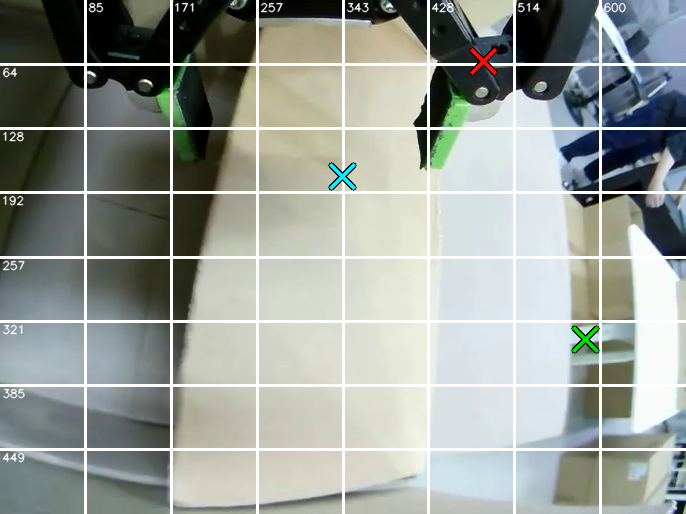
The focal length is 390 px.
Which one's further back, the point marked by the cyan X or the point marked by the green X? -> The point marked by the green X.
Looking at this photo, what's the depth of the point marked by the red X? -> 83 mm.
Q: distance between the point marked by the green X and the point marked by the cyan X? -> 1199 mm.
